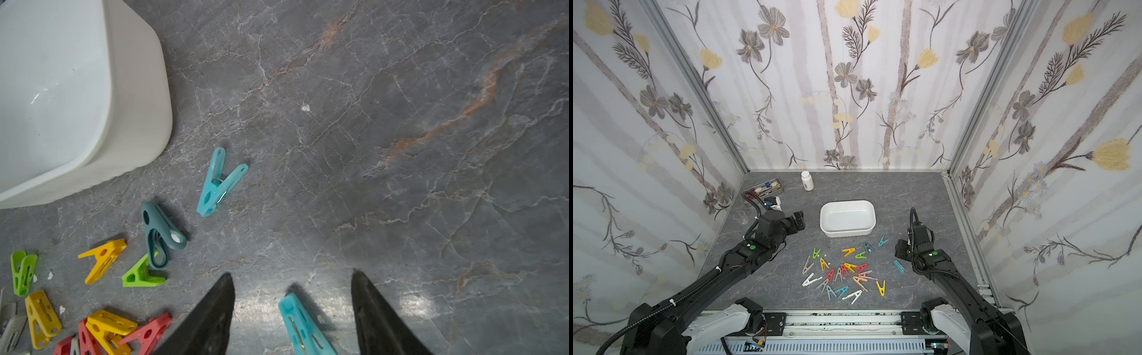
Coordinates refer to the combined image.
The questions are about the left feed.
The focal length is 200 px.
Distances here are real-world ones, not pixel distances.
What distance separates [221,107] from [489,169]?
19.9 cm

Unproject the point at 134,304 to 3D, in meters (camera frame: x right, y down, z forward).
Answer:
(-0.151, 0.121, 0.197)

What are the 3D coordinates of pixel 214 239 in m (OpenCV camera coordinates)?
(-0.065, 0.055, 0.176)

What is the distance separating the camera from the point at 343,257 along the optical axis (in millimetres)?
144

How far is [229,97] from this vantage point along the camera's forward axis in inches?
7.07

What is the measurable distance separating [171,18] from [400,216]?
27.1 cm

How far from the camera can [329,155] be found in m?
0.15

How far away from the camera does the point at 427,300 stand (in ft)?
0.42

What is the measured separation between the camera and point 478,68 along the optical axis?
12.8 centimetres

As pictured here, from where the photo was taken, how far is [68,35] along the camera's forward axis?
206 millimetres

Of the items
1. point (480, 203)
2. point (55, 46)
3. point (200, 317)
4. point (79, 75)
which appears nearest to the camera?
point (200, 317)

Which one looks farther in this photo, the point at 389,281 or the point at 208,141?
the point at 208,141

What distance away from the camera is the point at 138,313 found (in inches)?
7.66

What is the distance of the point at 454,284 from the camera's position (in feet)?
0.41

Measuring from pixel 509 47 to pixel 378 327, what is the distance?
0.559ft

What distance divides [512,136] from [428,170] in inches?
1.90

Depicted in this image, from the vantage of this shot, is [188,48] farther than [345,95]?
Yes
